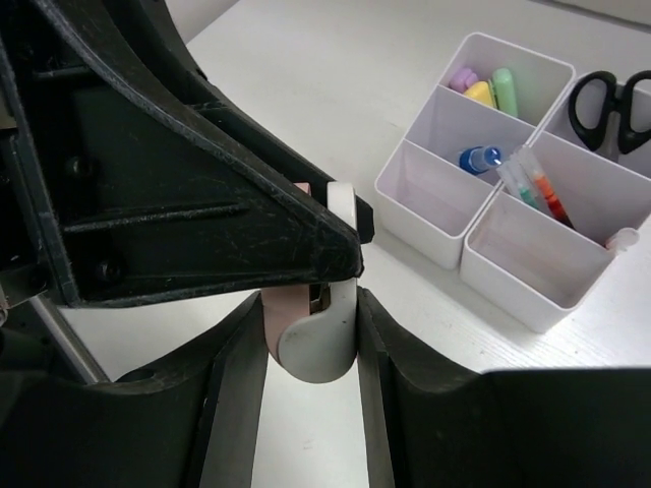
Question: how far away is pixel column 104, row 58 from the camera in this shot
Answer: The distance between the lens and pixel column 104, row 58 is 95 millimetres.

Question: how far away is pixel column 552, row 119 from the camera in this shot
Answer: The distance between the lens and pixel column 552, row 119 is 307 millimetres.

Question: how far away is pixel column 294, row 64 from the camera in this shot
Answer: The distance between the lens and pixel column 294, row 64 is 574 millimetres.

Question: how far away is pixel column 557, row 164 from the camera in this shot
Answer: The distance between the lens and pixel column 557, row 164 is 317 millimetres.

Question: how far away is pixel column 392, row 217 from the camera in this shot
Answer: The distance between the lens and pixel column 392, row 217 is 384 millimetres.

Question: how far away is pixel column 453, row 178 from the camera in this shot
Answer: The distance between the lens and pixel column 453, row 178 is 347 millimetres.

